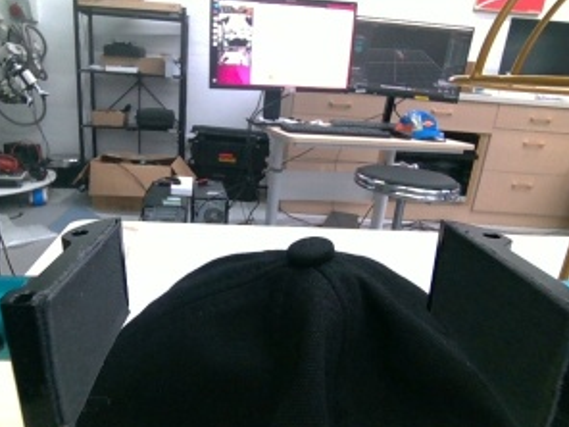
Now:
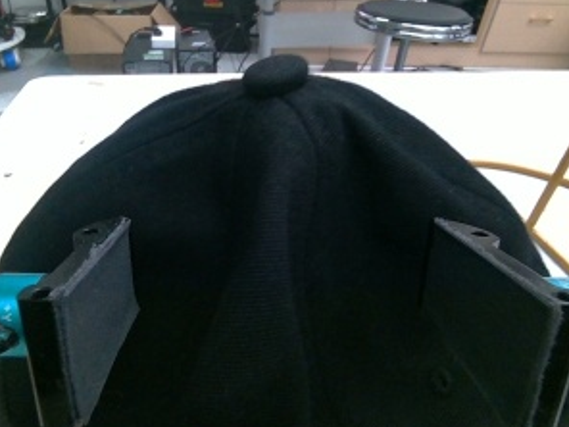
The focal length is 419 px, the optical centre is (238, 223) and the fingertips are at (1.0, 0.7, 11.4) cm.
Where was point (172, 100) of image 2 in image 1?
[228, 262]
